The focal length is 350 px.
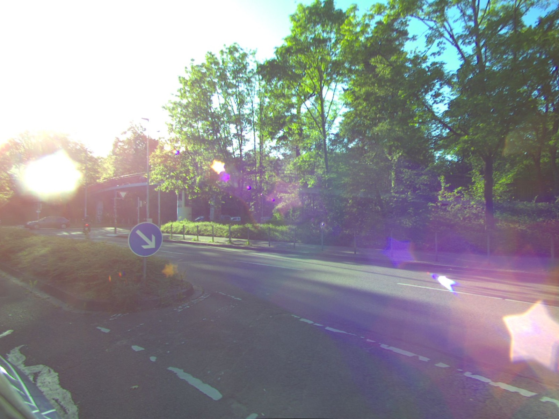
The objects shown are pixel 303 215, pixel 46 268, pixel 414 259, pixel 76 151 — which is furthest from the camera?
pixel 76 151

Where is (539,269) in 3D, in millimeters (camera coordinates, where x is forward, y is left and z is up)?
(9145, -7071, -1573)

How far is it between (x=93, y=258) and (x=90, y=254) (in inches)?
30.3

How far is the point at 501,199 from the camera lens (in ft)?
53.8

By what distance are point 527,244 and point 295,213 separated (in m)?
30.9

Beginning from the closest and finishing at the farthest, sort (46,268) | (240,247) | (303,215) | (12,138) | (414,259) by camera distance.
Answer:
(46,268) → (414,259) → (240,247) → (303,215) → (12,138)

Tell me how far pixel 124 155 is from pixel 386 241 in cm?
6379

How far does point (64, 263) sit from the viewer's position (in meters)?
7.66

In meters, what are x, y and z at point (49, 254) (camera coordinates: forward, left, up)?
(8.44, 5.36, -1.02)

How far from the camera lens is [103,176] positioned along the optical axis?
7035 centimetres

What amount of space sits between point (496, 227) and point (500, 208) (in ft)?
7.26

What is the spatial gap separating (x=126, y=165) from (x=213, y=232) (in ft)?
176

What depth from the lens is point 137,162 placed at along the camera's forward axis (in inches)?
2601

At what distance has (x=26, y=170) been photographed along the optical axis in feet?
169

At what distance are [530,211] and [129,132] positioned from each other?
78.3 metres

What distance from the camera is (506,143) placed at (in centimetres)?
1337

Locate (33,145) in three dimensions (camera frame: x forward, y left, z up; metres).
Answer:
(51.60, 35.07, 8.89)

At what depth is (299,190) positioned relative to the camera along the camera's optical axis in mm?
27567

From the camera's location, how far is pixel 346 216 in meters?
16.7

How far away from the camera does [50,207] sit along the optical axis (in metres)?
60.3

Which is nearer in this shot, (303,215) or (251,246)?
(251,246)

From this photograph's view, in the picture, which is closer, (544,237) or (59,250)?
(59,250)

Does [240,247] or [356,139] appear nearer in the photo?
[240,247]
